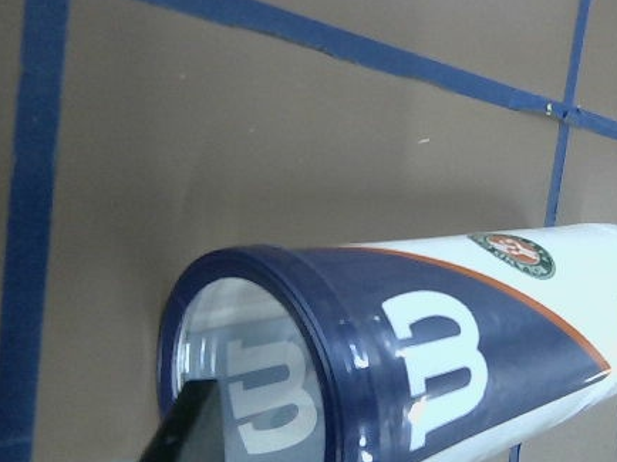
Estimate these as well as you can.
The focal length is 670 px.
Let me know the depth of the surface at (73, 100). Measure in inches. 6.7 inches.
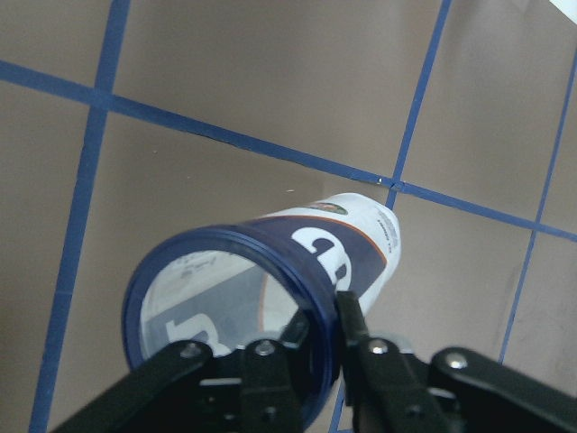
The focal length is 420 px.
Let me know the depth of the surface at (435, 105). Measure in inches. 15.2 inches.
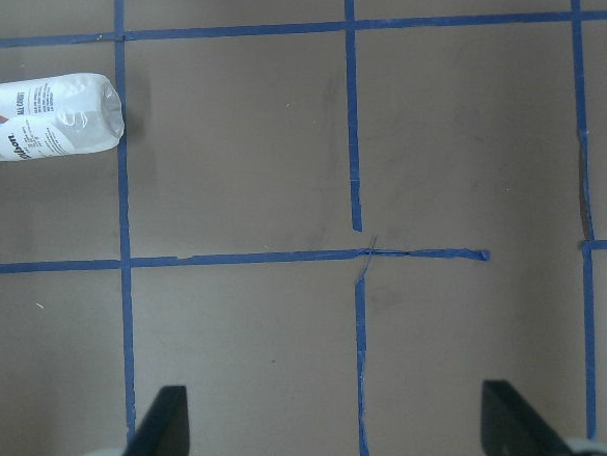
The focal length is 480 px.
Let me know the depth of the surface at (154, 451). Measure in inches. 4.4 inches.
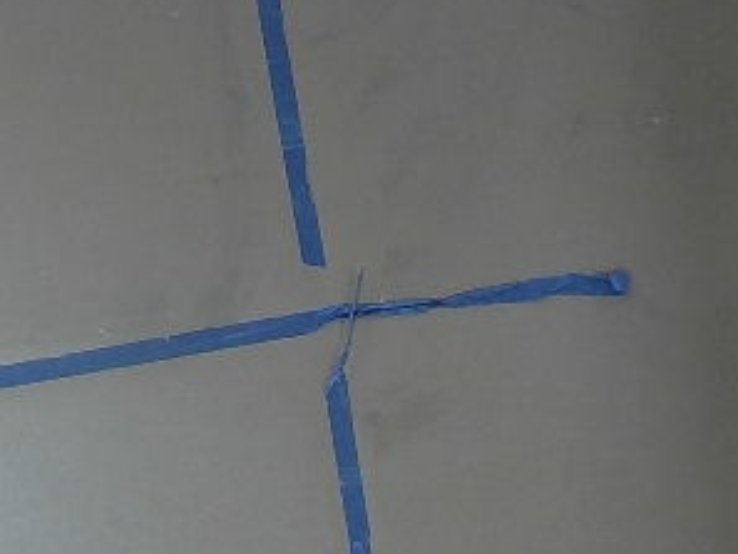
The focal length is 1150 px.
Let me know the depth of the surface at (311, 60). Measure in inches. 20.0 inches.
